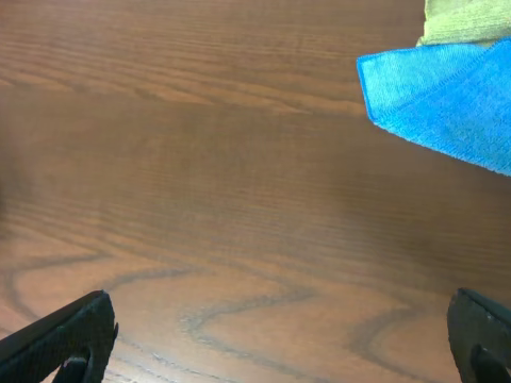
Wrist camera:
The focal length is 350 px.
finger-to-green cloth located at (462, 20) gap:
372mm.
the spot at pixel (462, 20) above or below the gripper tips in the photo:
Above.
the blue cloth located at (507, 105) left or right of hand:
Right.
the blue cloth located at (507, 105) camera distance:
318mm.
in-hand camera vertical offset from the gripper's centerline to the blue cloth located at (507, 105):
10mm up.
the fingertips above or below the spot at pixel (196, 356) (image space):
Above.
